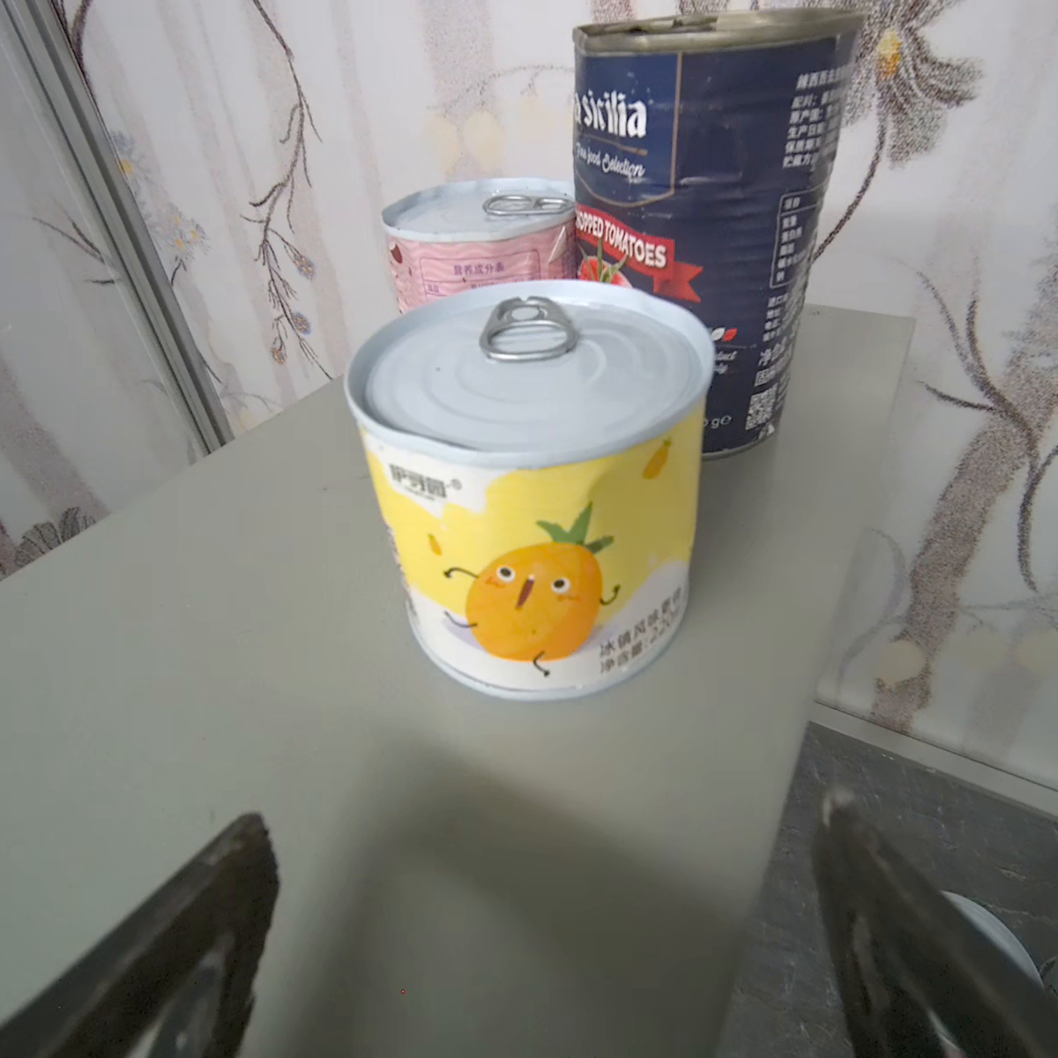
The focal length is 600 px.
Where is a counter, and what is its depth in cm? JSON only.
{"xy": [132, 686], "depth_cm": 14.4}
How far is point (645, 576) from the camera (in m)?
0.12
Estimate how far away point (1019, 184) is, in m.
0.31
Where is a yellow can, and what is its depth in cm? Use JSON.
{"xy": [533, 512], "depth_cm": 10.2}
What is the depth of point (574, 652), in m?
0.12
